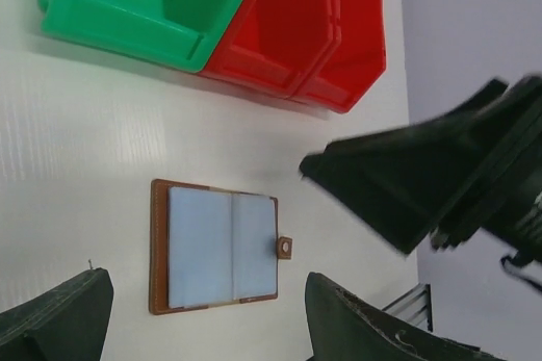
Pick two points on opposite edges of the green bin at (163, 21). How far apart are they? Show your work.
Real size ≈ 12.0 cm
Edge pixels: (42, 25), (227, 25)
Size in the image = 227 - 42 = 185 px
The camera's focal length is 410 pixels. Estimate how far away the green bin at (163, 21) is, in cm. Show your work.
Distance from the camera = focal length · real size / size in the image = 410 · 12.0 / 185 = 26.6 cm
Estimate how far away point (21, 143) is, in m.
0.235
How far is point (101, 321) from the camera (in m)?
0.137
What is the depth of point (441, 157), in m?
0.208
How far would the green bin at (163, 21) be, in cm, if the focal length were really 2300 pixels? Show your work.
Distance from the camera = focal length · real size / size in the image = 2300 · 12.0 / 185 = 149.2 cm
